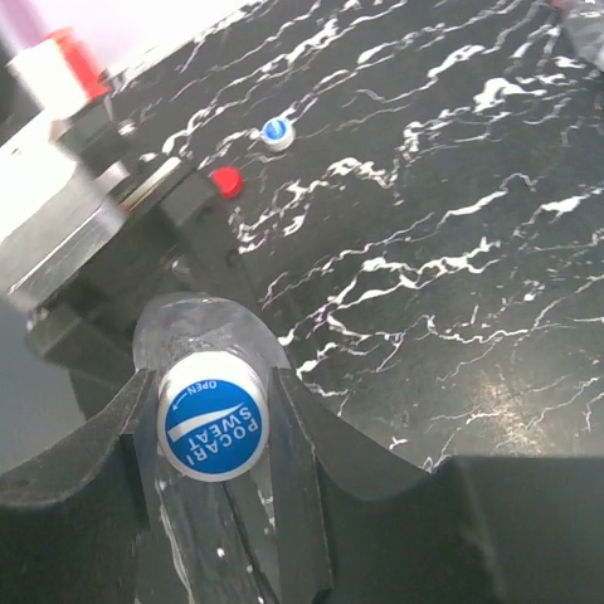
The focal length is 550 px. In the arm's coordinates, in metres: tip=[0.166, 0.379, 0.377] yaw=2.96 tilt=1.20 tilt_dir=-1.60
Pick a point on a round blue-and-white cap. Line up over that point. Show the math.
Round blue-and-white cap: pixel (213, 397)
Spot straight below the gripper: (216, 377)
Offset right in the picture ≈ 0.006 m
Offset up in the picture ≈ -0.008 m
Picture right, in the arm's axes = (cos(yaw), sin(yaw)) = (cos(2.96), sin(2.96)) = (-0.984, 0.181)
Picture up, in the arm's axes = (-sin(yaw), cos(yaw)) = (-0.181, -0.984)
Move = offset right × picture right + offset up × picture up = 0.006 × (-0.984, 0.181) + (-0.008) × (-0.181, -0.984) = (-0.004, 0.009) m
Target = tip + move = (0.166, 0.379) + (-0.004, 0.009) = (0.162, 0.388) m
Distance to move = √((-0.004)² + 0.009²) = 0.010 m
Lined up already (within 0.02 m)? 0.010 < 0.02, so yes
